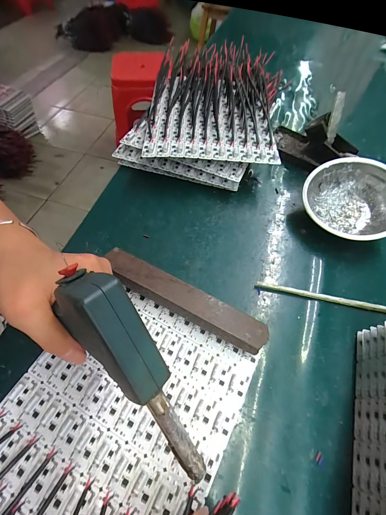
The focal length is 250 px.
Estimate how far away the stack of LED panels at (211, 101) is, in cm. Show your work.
Opposite edges: (153, 90), (280, 90)
True span ≈ 23.4 cm
Apparent span = 280 - 153 = 127 px
Distance from the camera = focal length · true span / apparent span = 250 · 23.4 / 127 = 46.1 cm
